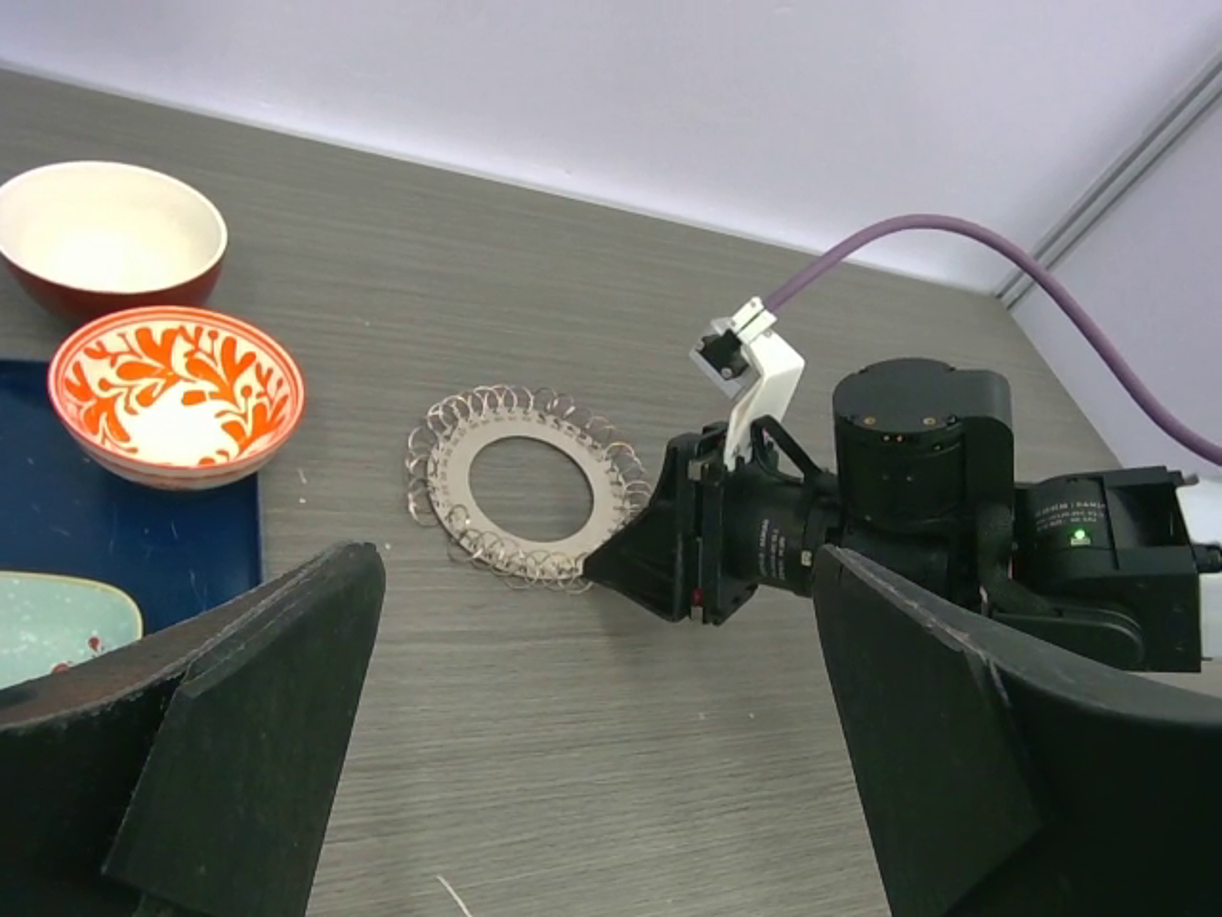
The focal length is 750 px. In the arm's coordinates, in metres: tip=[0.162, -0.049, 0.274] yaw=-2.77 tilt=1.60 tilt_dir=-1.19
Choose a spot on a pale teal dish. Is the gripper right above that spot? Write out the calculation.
Pale teal dish: at (58, 619)
Going straight down, the gripper lands at: (392, 865)
Offset right in the picture ≈ -0.162 m
Offset up in the picture ≈ 0.079 m
Picture right, in the arm's axes = (cos(yaw), sin(yaw)) = (cos(-2.77), sin(-2.77)) = (-0.932, -0.363)
Picture up, in the arm's axes = (-sin(yaw), cos(yaw)) = (0.363, -0.932)
Move = offset right * picture right + offset up * picture up = -0.162 * (-0.932, -0.363) + 0.079 * (0.363, -0.932) = (0.180, -0.015) m
New position = tip + move = (0.162, -0.049) + (0.180, -0.015) = (0.342, -0.064) m
Length of the move = sqrt(0.180^2 + (-0.015)^2) = 0.181 m
Lined up (within 0.02 m)? 0.181 >= 0.02, so no
